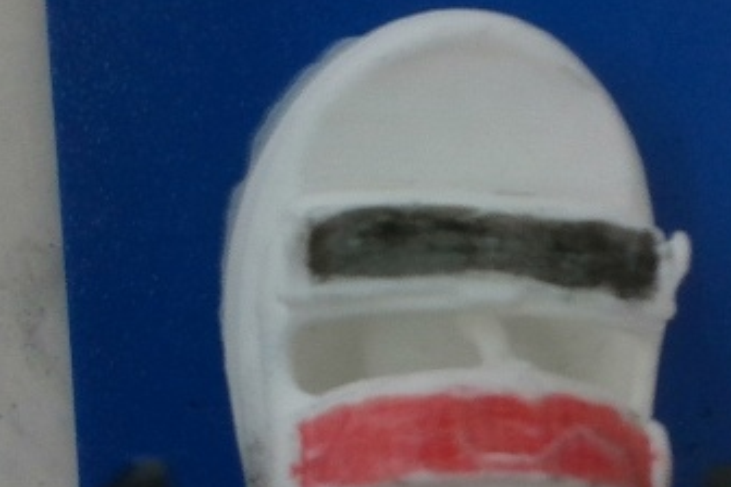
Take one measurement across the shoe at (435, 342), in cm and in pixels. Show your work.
Physical span ≈ 5.6 cm
Endpoints: (225, 342), (660, 342)
Span in the image = 660 - 225 = 435 px
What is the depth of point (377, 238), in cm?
11.0
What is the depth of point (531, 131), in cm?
12.1
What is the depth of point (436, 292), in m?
0.110
